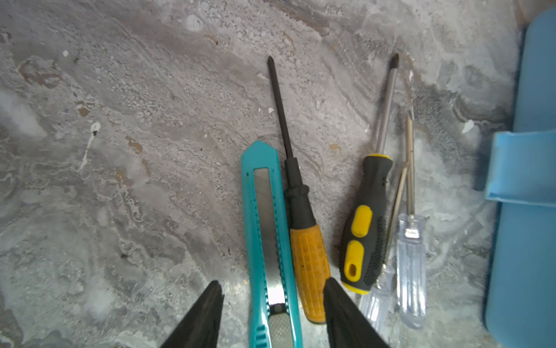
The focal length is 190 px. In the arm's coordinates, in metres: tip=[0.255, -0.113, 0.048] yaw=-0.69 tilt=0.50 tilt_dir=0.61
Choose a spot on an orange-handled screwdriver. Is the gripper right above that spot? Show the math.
Orange-handled screwdriver: at (308, 264)
Going straight down, the gripper lands at: (263, 267)
Error right in the picture ≈ 0.027 m
Error up in the picture ≈ 0.002 m
Picture right, in the arm's axes = (cos(yaw), sin(yaw)) = (cos(-0.69), sin(-0.69)) = (0.771, -0.637)
Picture up, in the arm's axes = (-sin(yaw), cos(yaw)) = (0.637, 0.771)
Move = error right · picture right + error up · picture up = 0.027 · (0.771, -0.637) + 0.002 · (0.637, 0.771) = (0.022, -0.016) m
Target = tip + move = (0.255, -0.113) + (0.022, -0.016) = (0.277, -0.129) m
Distance to move = √(0.022² + (-0.016)²) = 0.027 m
Lined up (within 0.02 m)? 0.027 ≥ 0.02, so no
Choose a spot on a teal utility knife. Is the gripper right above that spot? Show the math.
Teal utility knife: at (264, 225)
Going straight down, the gripper lands at: (263, 267)
Error right in the picture ≈ 0.000 m
Error up in the picture ≈ 0.023 m
Picture right, in the arm's axes = (cos(yaw), sin(yaw)) = (cos(-0.69), sin(-0.69)) = (0.771, -0.637)
Picture up, in the arm's axes = (-sin(yaw), cos(yaw)) = (0.637, 0.771)
Move = error right · picture right + error up · picture up = 0.000 · (0.771, -0.637) + 0.023 · (0.637, 0.771) = (0.015, 0.018) m
Target = tip + move = (0.255, -0.113) + (0.015, 0.018) = (0.270, -0.095) m
Distance to move = √(0.015² + 0.018²) = 0.023 m
Lined up (within 0.02 m)? 0.023 ≥ 0.02, so no
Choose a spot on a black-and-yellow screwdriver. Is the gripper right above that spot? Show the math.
Black-and-yellow screwdriver: at (365, 235)
Going straight down, the gripper lands at: (263, 267)
Error right in the picture ≈ 0.062 m
Error up in the picture ≈ 0.019 m
Picture right, in the arm's axes = (cos(yaw), sin(yaw)) = (cos(-0.69), sin(-0.69)) = (0.771, -0.637)
Picture up, in the arm's axes = (-sin(yaw), cos(yaw)) = (0.637, 0.771)
Move = error right · picture right + error up · picture up = 0.062 · (0.771, -0.637) + 0.019 · (0.637, 0.771) = (0.060, -0.025) m
Target = tip + move = (0.255, -0.113) + (0.060, -0.025) = (0.315, -0.138) m
Distance to move = √(0.060² + (-0.025)²) = 0.065 m
Lined up (within 0.02 m)? 0.065 ≥ 0.02, so no
